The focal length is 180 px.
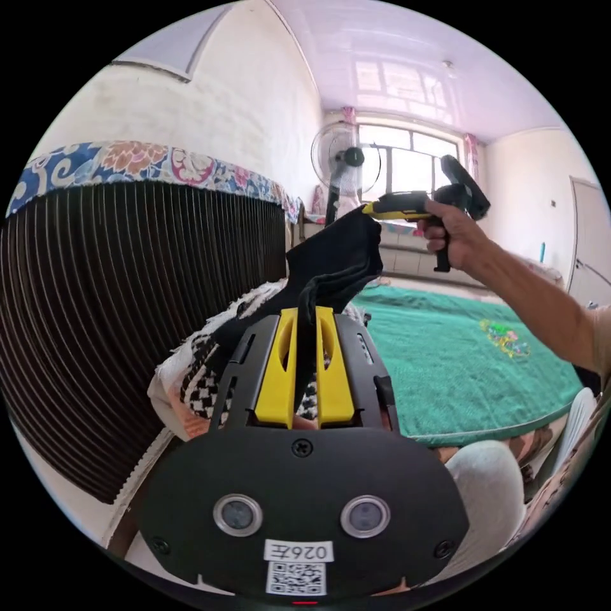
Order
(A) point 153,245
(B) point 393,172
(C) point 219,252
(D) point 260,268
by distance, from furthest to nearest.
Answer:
(B) point 393,172 → (D) point 260,268 → (C) point 219,252 → (A) point 153,245

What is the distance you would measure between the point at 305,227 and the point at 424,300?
148.4 cm

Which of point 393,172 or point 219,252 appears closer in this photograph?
point 219,252

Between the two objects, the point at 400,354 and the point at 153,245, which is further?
the point at 400,354

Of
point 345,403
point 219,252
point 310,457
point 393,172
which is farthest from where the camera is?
point 393,172

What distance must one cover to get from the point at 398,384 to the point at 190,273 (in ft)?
2.743

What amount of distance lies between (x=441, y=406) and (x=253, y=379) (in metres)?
0.590

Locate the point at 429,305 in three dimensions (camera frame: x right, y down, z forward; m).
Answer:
(0.736, -0.035, 0.933)

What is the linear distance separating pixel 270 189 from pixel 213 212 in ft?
1.813

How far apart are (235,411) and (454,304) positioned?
131.2 cm

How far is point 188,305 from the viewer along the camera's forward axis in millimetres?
613

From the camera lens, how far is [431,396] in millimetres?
431

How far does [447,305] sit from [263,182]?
4.525 ft

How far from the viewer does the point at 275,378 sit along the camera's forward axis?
0.247 ft

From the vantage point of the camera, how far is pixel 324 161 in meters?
1.110

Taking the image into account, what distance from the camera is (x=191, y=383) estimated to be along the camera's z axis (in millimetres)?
347

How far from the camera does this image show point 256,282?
1.101 meters

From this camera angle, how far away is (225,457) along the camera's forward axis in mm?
41

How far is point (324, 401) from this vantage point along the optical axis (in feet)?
0.219

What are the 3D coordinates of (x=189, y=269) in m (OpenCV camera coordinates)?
(-0.455, -0.161, 0.598)

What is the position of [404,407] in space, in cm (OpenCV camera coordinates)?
(27.3, 26.9, 41.6)

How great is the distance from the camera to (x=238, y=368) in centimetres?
7.8
